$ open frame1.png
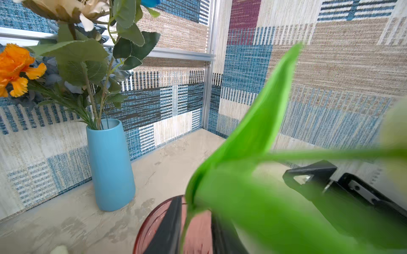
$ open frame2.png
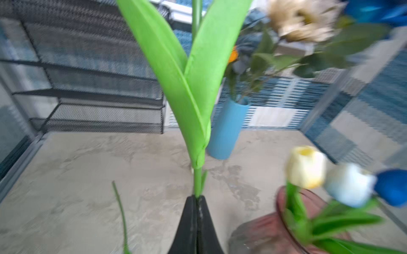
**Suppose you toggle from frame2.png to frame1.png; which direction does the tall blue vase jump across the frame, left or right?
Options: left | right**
left

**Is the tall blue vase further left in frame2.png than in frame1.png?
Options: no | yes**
no

